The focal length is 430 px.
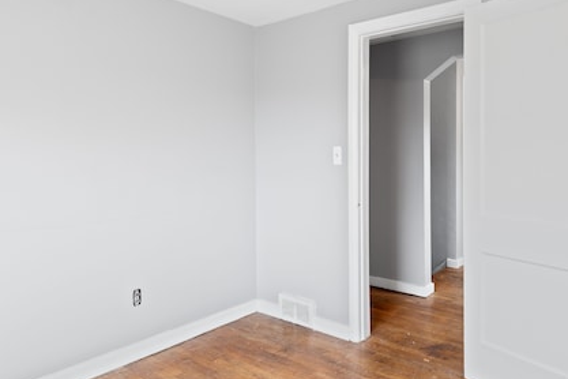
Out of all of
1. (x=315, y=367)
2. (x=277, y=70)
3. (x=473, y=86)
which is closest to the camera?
(x=473, y=86)

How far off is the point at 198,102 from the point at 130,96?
499 millimetres

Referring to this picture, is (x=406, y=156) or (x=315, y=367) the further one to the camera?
(x=406, y=156)

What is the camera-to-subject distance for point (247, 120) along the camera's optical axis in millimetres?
3480

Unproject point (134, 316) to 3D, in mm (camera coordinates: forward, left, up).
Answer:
(2916, 926, -791)

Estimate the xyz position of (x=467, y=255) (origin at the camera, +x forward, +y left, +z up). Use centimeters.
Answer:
(232, -103, -37)

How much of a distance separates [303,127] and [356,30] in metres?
0.82

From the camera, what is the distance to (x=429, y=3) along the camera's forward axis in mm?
2424

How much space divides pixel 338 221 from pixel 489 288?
1139 mm

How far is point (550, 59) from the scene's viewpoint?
183 centimetres

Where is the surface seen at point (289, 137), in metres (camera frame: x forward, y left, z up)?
(3.31, -0.05, 0.41)

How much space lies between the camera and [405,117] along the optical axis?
3.83 metres

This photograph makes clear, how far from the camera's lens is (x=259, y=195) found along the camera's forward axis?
3.58m

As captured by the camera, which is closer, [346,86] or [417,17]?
[417,17]

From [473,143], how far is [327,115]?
1137 mm

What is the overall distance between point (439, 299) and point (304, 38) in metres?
2.51

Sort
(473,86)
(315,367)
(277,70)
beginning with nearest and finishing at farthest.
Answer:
(473,86), (315,367), (277,70)

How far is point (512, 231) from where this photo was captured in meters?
2.07

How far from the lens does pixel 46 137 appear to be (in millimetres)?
2460

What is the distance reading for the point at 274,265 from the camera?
3506mm

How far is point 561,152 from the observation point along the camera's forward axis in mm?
1838

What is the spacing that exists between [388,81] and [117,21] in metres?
2.36

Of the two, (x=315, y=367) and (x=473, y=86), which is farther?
(x=315, y=367)
